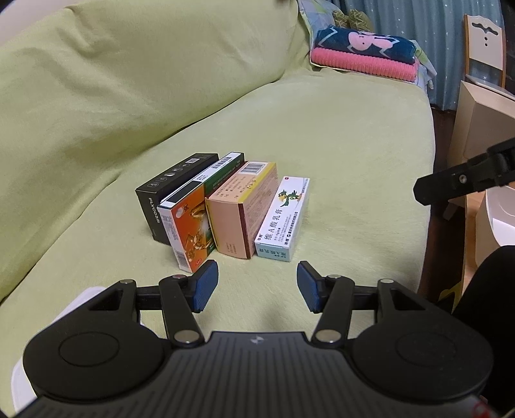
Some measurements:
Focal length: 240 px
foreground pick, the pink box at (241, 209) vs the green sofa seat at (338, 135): the pink box
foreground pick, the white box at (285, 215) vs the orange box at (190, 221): the orange box
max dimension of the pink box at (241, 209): 12 centimeters
